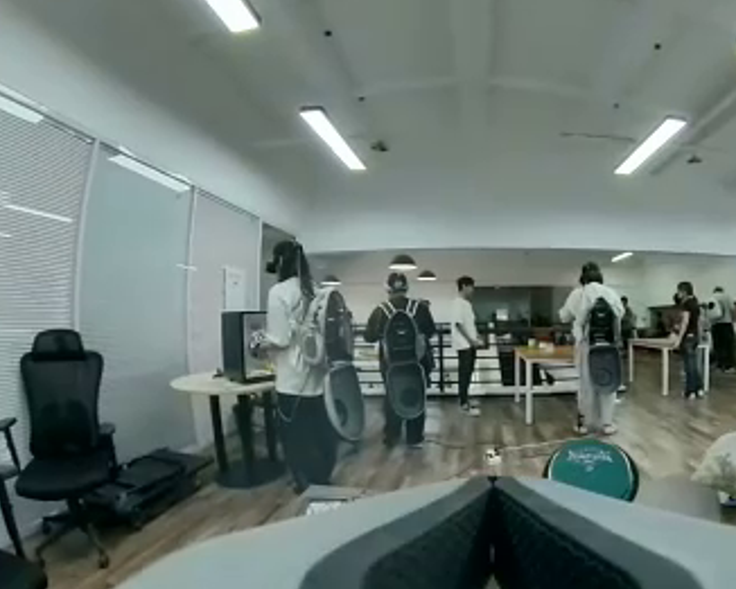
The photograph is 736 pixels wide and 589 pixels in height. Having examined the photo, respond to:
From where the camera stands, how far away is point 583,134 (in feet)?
11.74

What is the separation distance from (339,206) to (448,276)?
2049 mm

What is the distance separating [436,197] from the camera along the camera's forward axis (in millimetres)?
4839

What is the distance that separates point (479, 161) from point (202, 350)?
4185mm

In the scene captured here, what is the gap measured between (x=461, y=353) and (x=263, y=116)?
12.376ft

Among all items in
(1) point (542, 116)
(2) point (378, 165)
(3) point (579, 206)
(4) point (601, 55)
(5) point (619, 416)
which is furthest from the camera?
(2) point (378, 165)

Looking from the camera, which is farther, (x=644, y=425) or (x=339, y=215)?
(x=339, y=215)

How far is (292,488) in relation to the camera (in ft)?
7.71

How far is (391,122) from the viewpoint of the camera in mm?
4273

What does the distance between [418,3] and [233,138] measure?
2301 mm

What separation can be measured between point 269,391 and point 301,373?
95.2 centimetres

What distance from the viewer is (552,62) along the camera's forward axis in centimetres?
273.8

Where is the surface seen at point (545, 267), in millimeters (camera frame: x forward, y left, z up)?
(4913, -2764, 474)

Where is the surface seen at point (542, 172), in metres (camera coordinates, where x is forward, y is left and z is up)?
(4.342, -2.401, 1.837)

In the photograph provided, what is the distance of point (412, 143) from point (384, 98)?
0.96 m

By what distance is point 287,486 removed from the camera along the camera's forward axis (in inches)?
93.85

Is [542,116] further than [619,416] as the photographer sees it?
Yes

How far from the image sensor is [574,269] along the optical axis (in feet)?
15.58

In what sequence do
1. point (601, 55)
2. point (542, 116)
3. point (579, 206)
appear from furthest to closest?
point (579, 206), point (542, 116), point (601, 55)

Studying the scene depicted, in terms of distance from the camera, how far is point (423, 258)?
5.83m

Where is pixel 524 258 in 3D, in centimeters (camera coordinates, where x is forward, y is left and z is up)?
(505.5, -245.9, 61.9)

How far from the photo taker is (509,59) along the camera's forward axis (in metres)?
2.90

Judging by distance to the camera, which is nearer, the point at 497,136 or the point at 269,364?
the point at 269,364
